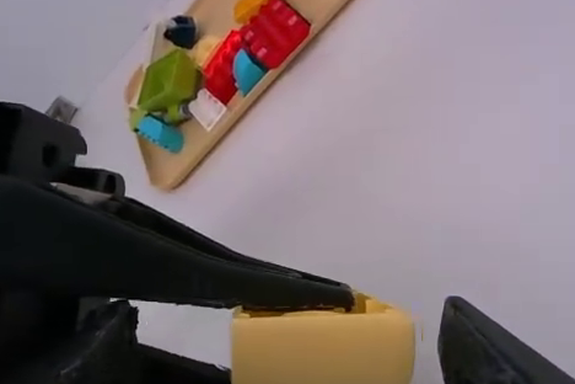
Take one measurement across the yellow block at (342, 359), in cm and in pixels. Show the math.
Real size ≈ 3.3 cm
Endpoints: (231, 366), (413, 355)
Size in the image = √((413 − 231)² + (366 − 355)²) = 182 px
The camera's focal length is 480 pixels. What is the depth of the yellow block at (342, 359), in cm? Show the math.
Depth = focal length × real size / size in the image = 480 × 3.3 / 182 = 8.7 cm
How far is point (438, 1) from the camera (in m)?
0.40
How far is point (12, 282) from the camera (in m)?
0.09
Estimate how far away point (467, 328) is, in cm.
8.0
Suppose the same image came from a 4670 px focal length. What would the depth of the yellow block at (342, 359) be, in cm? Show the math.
Depth = focal length × real size / size in the image = 4670 × 3.3 / 182 = 84.7 cm
